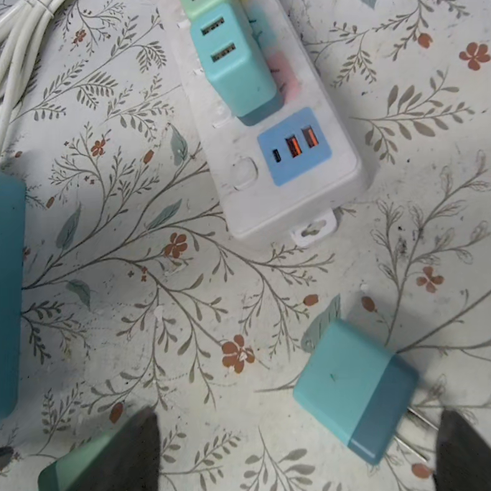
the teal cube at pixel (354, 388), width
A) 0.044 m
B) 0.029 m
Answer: A)
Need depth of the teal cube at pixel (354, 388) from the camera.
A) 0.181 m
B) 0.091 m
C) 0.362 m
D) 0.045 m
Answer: A)
